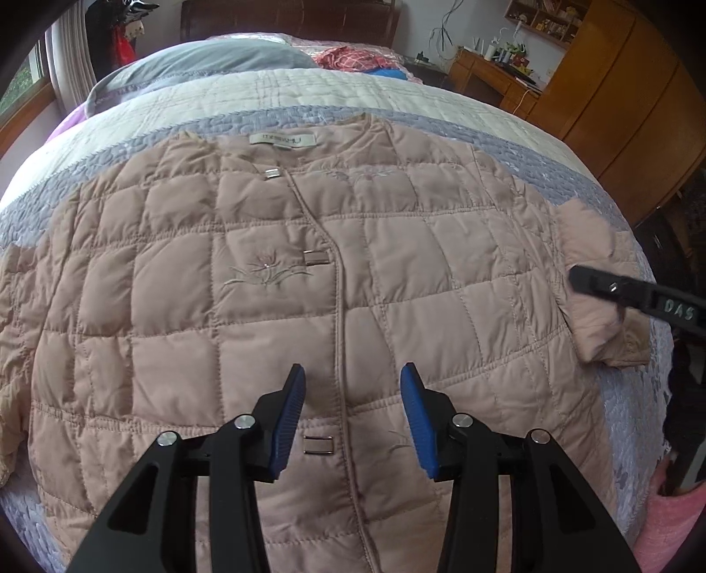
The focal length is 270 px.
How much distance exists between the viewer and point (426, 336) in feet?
0.485

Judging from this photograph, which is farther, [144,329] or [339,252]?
[339,252]

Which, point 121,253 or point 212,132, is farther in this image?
point 212,132

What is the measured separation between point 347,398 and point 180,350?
0.089 metres

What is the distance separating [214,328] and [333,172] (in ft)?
0.467

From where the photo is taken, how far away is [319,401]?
0.122m

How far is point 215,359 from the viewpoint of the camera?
0.120 m

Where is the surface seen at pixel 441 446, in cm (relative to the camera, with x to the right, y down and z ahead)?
(2.7, 4.4, 7.0)

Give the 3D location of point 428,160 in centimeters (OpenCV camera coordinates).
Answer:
(7.0, -12.8, 21.8)

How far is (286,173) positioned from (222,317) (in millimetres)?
118

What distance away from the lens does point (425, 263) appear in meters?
0.169

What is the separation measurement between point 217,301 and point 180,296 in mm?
23

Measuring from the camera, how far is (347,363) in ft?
0.438

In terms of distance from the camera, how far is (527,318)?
0.548 feet

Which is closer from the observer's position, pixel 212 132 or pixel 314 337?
pixel 314 337

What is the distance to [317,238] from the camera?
163 mm

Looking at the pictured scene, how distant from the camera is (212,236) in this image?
0.147 metres

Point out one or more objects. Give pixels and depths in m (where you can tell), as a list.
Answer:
- dark wooden headboard (286, 17)
- grey-and-cream quilted bedspread (308, 97): 0.279 m
- beige quilted padded jacket (264, 283): 0.143 m
